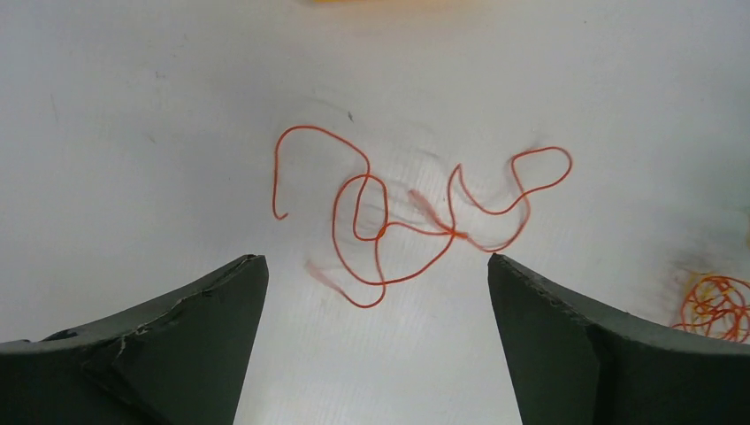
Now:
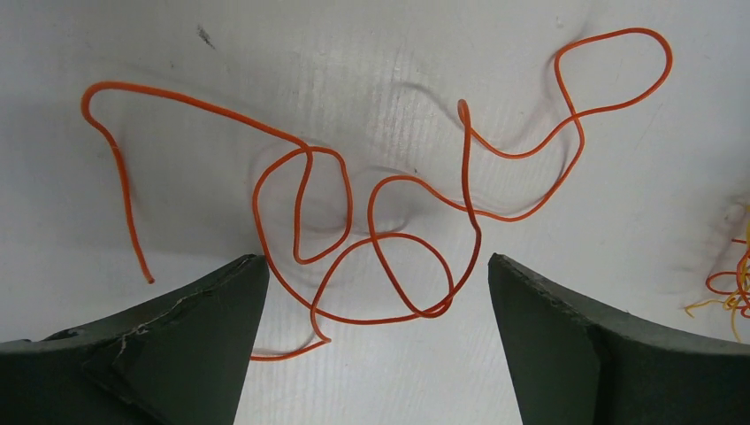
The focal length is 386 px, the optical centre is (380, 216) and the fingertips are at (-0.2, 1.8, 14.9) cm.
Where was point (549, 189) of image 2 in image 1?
[510, 238]
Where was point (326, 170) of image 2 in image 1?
[375, 189]
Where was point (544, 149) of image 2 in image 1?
[507, 213]
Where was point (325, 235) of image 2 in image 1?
[372, 227]
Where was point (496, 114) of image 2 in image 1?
[479, 182]
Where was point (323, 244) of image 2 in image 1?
[370, 232]
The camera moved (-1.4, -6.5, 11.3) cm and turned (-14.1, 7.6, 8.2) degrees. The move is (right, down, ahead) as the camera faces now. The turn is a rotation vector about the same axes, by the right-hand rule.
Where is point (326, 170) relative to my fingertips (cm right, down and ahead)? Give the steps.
Same point in image 1: (375, 189)
Lens distortion: small
Corrected for the turn = (375, 189) rotated by (14.1, -7.6, -8.2) degrees = (311, 94)
Disparity in y = 94 - 170 = -76 px
Pixels from centre = 94 - 216 = -122 px
Depth = (focal length × move down - pixels from centre × move ahead) / disparity = (386 × (-6.5) - (-122) × 11.3) / (-76) = (-2509 - (-1378.6)) / (-76) = -1130.4 / (-76) = 14.9 cm
Right of the camera = (x - centre x) × depth / focal length = (326 - 380) × 14.9 / 386 = -2.1 cm
Down from the camera = (y - centre y) × depth / focal length = (170 - 216) × 14.9 / 386 = -1.8 cm
From the fingertips = (right, down, depth) - fingertips = (-2.1, -1.8, 14.9) - (-0.2, 1.8, 14.9) = (-1.9, -3.6, 0.0) cm
Between the fingers? no
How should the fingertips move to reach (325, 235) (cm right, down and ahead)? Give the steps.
Same point in image 1: (372, 227)
Lens distortion: small
Corrected for the turn = (372, 227) rotated by (14.1, -7.6, -8.2) degrees = (314, 135)
Disparity in y = 135 - 235 = -100 px
Pixels from centre = 135 - 216 = -81 px
Depth = (focal length × move down - pixels from centre × move ahead) / disparity = (386 × (-6.5) - (-81) × 11.3) / (-100) = (-2509 - (-915.3)) / (-100) = -1593.7 / (-100) = 15.9 cm
Right of the camera = (x - centre x) × depth / focal length = (325 - 380) × 15.9 / 386 = -2.3 cm
Down from the camera = (y - centre y) × depth / focal length = (235 - 216) × 15.9 / 386 = 0.8 cm
From the fingertips = (right, down, depth) - fingertips = (-2.3, 0.8, 15.9) - (-0.2, 1.8, 14.9) = (-2.1, -1.0, 1.0) cm
Between the fingers? maybe
